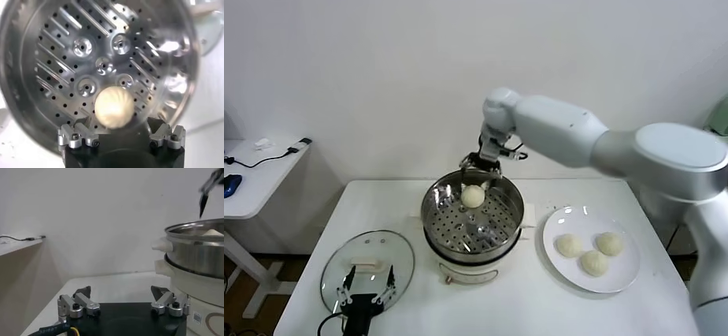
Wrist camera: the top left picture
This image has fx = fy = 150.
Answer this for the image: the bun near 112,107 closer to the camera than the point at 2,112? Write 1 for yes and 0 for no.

1

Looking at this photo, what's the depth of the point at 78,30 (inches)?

I'd say 10.7in.

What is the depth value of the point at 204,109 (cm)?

The point at 204,109 sits about 56.9cm away.

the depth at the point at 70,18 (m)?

Close to 0.265m.

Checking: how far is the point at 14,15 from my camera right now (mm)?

195mm, roughly.

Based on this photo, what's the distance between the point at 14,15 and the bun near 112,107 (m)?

Close to 0.197m.

